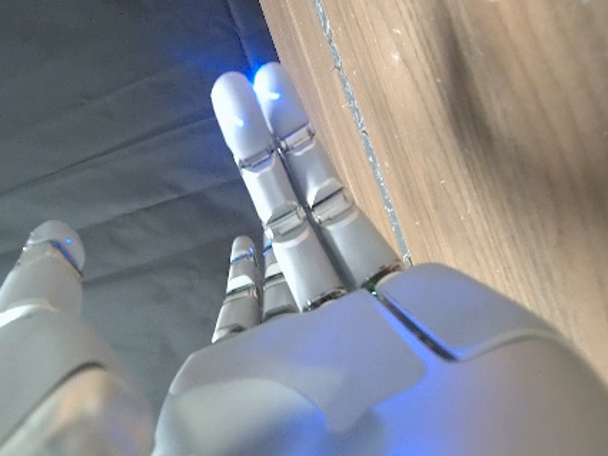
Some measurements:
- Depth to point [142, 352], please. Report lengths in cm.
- Around 47.9 cm
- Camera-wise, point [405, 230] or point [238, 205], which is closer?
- Point [405, 230]
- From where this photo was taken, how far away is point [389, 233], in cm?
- Around 31.5 cm
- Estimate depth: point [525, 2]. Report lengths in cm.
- Around 11.5 cm
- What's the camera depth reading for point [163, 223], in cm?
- Around 50.3 cm
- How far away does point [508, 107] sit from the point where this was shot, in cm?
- Around 13.5 cm
